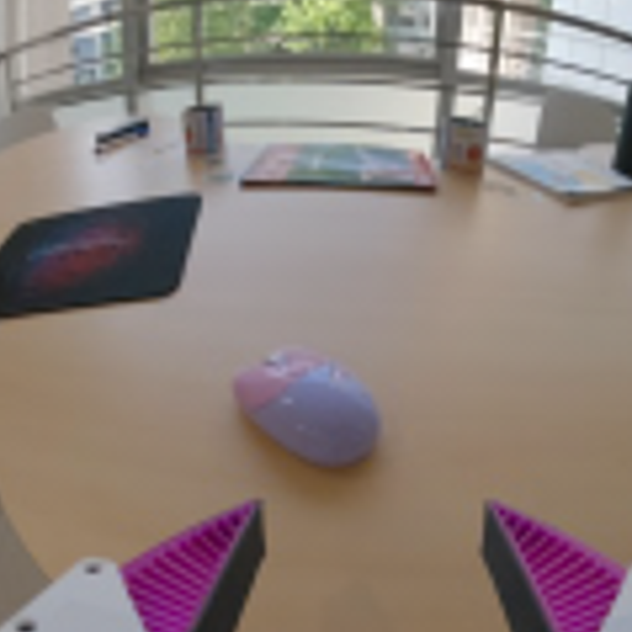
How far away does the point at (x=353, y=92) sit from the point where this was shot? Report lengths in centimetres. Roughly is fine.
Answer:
Looks like 190 centimetres.
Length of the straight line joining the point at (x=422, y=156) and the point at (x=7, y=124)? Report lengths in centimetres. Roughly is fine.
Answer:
Approximately 163 centimetres.
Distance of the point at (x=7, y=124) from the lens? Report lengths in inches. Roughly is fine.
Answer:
The depth is 55 inches.
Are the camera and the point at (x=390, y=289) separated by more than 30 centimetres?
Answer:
Yes.
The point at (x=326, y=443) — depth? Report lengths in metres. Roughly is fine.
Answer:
Roughly 0.26 metres.
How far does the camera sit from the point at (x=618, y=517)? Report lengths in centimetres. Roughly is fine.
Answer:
22 centimetres or so.
